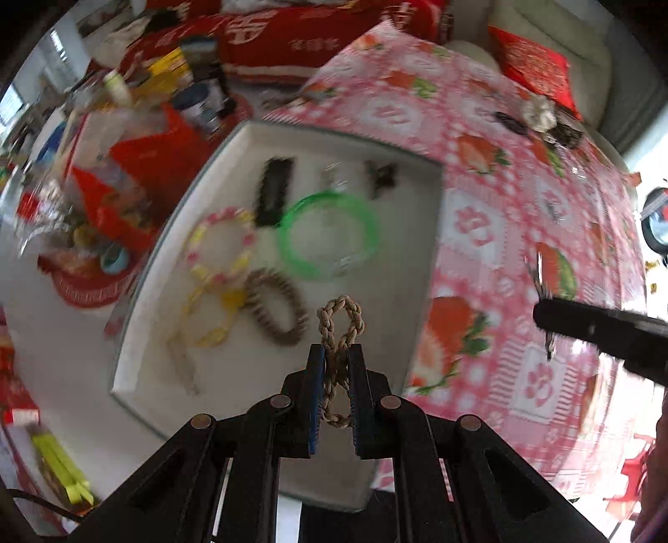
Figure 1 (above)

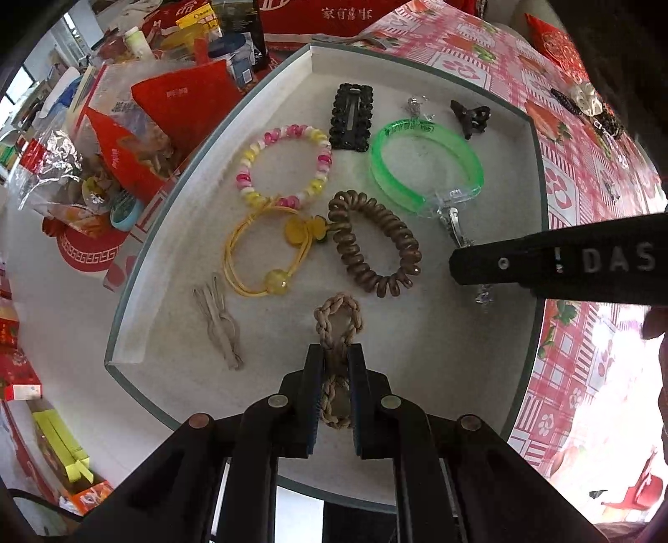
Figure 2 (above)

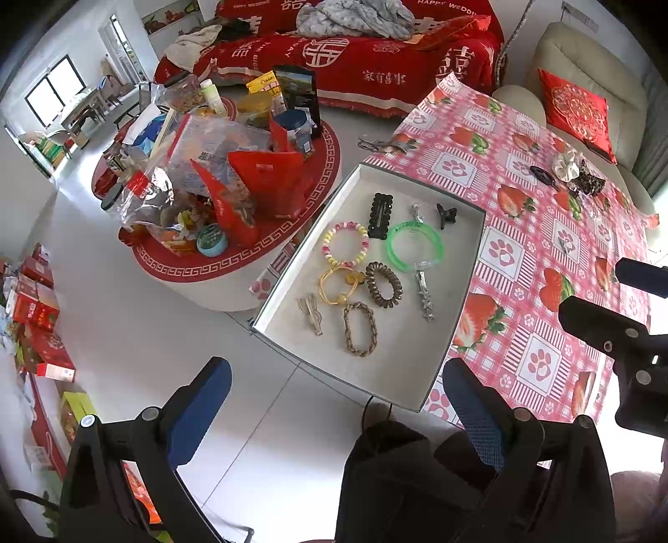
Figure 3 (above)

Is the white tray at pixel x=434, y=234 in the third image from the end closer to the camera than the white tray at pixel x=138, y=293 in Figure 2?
no
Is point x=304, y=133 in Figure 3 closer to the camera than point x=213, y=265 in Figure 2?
no
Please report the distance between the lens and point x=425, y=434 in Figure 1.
6.1 cm
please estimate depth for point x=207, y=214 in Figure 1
21.3 cm
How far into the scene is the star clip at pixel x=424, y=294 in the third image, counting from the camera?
30.7 cm
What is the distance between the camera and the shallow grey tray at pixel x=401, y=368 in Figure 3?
28.1 cm
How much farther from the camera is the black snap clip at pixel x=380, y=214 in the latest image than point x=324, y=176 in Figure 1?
12.5 cm
